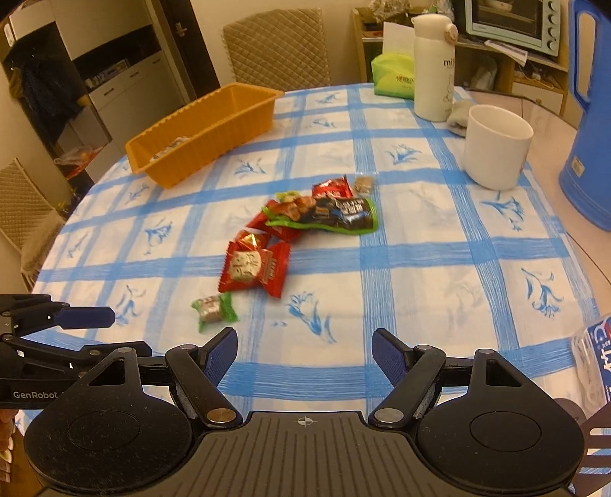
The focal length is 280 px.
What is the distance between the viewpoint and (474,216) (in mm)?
269

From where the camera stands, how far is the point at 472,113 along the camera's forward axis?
10.22 inches

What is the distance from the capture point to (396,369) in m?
0.100

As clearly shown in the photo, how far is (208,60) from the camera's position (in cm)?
239.4

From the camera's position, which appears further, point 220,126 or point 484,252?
point 220,126

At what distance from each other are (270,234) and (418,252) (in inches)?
6.03

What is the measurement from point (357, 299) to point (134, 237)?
0.325 metres

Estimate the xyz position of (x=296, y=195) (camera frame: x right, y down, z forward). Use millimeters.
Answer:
(-10, -78, 321)

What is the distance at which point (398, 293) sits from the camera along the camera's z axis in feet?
0.778

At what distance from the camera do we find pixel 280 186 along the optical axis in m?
0.356

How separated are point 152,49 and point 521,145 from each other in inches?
132.40

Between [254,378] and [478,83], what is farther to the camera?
[478,83]

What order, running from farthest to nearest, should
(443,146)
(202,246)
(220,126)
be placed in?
(220,126) > (443,146) > (202,246)

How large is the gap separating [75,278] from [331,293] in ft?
1.311

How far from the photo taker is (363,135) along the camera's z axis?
0.398 metres

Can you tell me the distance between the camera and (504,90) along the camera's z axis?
75.9 centimetres

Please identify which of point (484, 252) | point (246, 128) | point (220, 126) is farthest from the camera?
point (246, 128)

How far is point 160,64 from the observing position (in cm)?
215.8

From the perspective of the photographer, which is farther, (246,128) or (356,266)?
(246,128)

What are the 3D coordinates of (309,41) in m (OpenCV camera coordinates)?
(0.016, -0.904, 0.898)

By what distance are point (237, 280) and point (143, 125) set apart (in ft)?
8.980

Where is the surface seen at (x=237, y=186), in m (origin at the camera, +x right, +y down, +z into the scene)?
(-0.093, -0.108, 0.377)

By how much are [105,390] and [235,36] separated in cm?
131.0
